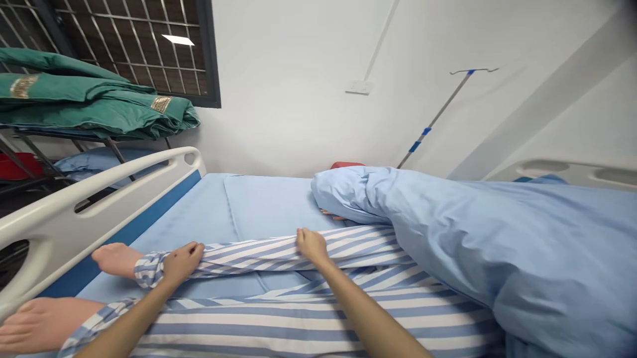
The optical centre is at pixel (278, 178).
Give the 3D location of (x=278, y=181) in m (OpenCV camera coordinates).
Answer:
(-0.002, 0.023, 0.934)

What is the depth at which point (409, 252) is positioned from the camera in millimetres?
380

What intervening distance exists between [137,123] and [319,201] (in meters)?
1.019

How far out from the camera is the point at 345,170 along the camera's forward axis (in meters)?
0.659

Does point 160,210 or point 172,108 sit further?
point 172,108

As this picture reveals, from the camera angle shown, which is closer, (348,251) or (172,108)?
(348,251)

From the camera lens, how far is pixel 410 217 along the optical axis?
14.57 inches

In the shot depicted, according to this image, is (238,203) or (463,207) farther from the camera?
(238,203)

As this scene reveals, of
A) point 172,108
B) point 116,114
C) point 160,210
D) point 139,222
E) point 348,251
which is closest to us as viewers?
point 348,251

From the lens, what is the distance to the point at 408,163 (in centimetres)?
127.6

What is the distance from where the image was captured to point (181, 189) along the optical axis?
749 millimetres

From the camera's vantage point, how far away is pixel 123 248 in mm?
359

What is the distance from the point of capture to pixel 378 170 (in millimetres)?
589

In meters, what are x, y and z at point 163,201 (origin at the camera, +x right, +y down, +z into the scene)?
(-0.465, 0.122, 0.622)

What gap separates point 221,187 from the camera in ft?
2.673

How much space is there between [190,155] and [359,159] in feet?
4.322

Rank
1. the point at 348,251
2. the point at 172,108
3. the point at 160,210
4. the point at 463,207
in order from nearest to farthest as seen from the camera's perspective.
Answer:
the point at 463,207
the point at 348,251
the point at 160,210
the point at 172,108

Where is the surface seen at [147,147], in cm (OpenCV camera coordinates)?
(-119.1, -37.0, 140.2)

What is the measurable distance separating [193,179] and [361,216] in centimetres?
83.7

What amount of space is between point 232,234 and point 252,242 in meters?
0.147

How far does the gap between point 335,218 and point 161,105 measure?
3.917 ft

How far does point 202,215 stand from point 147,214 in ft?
0.589

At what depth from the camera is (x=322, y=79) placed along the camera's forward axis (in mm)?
1062
